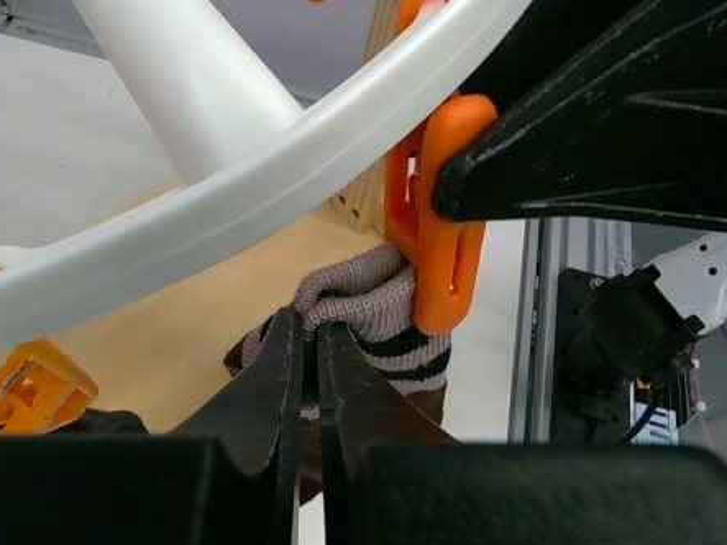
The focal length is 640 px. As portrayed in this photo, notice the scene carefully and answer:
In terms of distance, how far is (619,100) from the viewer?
10.9cm

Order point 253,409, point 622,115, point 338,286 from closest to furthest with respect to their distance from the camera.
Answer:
1. point 253,409
2. point 622,115
3. point 338,286

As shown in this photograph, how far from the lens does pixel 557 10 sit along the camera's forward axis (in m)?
0.127

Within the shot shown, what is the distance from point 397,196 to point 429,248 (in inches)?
0.48

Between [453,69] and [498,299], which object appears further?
[498,299]

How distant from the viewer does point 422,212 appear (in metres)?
0.124

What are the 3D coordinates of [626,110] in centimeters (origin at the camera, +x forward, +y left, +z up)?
(11.1, -4.5, 2.8)

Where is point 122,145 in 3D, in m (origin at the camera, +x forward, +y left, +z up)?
(0.667, 0.260, 0.137)

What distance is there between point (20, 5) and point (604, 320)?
76.8 cm

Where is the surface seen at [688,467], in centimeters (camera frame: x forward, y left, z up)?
(3.5, -1.7, -1.0)

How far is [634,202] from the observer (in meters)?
0.128

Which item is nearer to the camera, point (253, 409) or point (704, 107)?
point (253, 409)

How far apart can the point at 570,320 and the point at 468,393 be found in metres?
0.132

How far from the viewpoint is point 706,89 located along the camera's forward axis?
0.376 feet

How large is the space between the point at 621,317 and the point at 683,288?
50 mm

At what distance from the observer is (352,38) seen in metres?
0.722

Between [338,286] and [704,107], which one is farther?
[338,286]

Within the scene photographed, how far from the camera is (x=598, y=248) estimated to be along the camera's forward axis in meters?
0.702

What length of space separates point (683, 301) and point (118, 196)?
1.701 feet

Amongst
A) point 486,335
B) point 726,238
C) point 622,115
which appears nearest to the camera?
point 622,115

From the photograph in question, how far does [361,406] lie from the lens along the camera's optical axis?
88 millimetres

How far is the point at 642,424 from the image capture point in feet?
1.814

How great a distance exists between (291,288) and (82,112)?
0.314 metres
